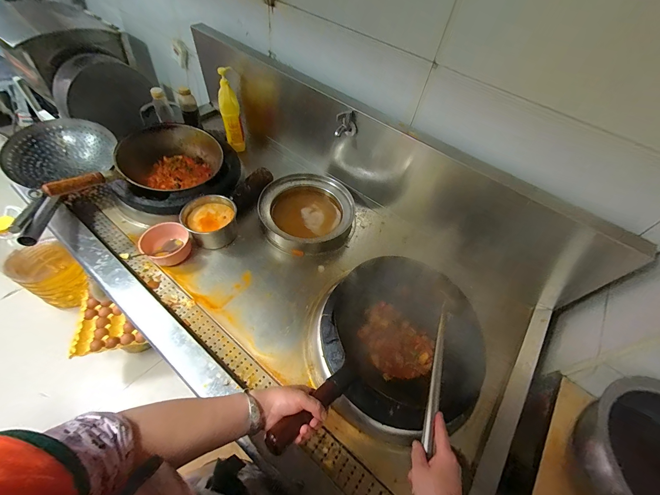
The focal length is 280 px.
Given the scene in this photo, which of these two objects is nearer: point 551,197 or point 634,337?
point 634,337

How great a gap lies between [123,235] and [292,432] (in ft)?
2.64

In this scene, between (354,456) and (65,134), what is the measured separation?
1.29 meters

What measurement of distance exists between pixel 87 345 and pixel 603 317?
1633 mm

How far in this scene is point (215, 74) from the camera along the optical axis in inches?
44.10

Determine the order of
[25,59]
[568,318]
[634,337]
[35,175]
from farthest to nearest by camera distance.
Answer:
1. [25,59]
2. [35,175]
3. [568,318]
4. [634,337]

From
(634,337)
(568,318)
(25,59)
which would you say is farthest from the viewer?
(25,59)

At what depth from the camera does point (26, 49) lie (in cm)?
127.2

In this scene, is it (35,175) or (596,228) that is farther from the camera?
(35,175)

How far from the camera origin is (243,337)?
2.356 ft

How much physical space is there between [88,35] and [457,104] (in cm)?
190.8

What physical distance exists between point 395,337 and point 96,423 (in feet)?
1.86

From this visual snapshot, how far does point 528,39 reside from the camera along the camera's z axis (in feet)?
2.38

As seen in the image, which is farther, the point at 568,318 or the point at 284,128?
the point at 284,128

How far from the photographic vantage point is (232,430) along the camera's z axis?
39.6 centimetres

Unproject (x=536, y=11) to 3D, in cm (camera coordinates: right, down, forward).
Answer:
(50.2, -57.3, 68.9)

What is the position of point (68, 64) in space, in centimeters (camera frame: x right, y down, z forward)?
(-133.3, -93.0, 144.4)

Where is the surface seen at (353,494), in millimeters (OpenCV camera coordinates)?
(45, 482, 554)

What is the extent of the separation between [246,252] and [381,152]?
617 mm

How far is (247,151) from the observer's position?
1238mm

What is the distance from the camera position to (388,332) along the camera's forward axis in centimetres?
69.8

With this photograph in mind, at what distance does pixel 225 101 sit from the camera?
3.303 ft

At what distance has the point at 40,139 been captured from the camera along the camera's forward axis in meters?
0.91
